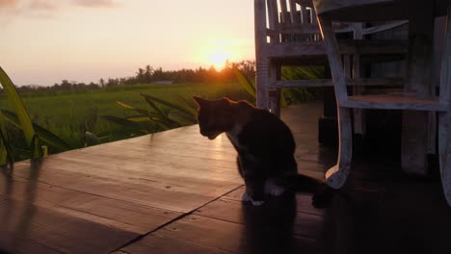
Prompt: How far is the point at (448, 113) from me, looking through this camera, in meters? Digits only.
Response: 1.48

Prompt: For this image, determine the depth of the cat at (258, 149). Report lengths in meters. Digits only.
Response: 1.57

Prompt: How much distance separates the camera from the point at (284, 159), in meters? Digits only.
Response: 1.63

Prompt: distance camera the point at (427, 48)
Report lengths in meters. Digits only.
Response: 1.77

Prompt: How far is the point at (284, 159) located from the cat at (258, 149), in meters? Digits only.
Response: 0.10

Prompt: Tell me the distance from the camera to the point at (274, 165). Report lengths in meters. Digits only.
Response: 1.61

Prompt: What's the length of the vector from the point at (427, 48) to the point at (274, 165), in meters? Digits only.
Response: 0.64

